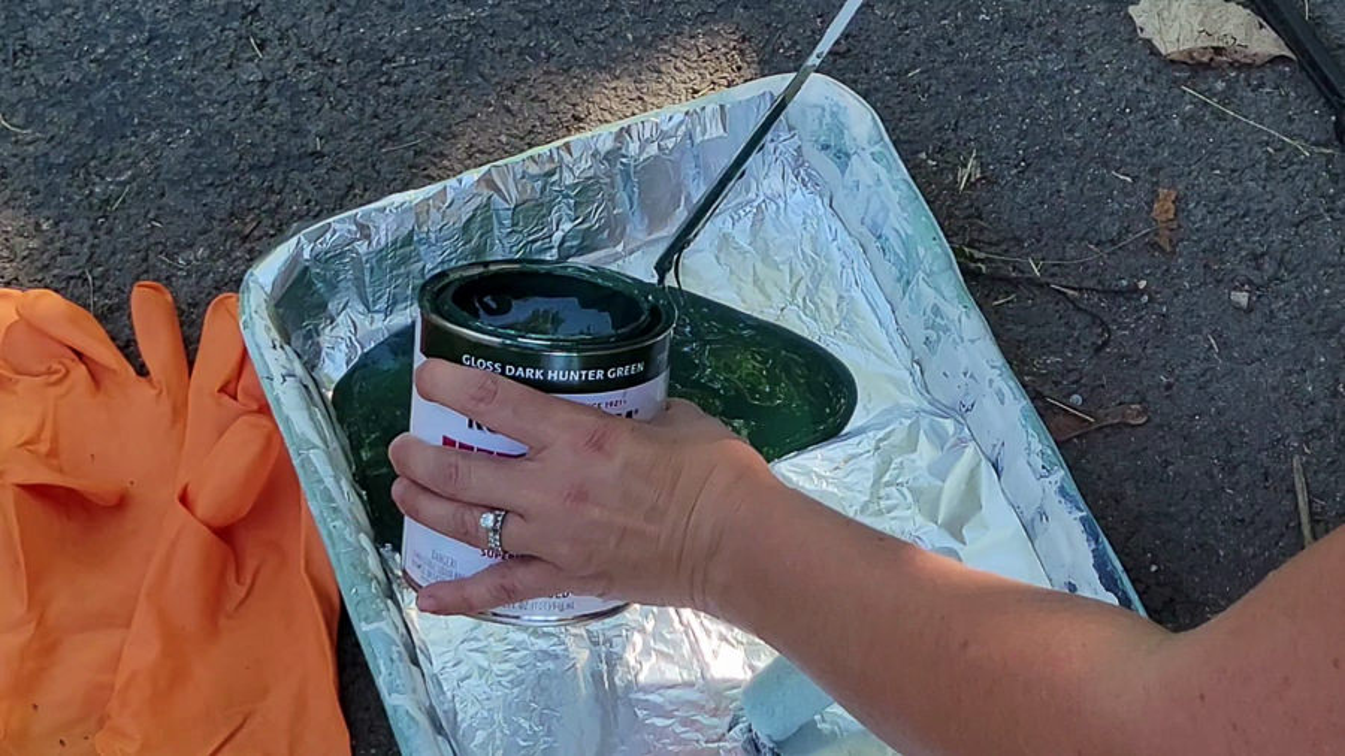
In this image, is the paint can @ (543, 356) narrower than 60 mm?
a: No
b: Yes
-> a
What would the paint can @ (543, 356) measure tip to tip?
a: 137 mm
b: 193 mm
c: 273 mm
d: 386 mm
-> a
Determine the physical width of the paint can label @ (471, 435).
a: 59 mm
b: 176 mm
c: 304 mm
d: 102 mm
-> d
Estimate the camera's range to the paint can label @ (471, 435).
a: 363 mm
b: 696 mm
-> b
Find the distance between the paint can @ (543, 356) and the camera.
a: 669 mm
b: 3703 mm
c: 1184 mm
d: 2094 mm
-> a
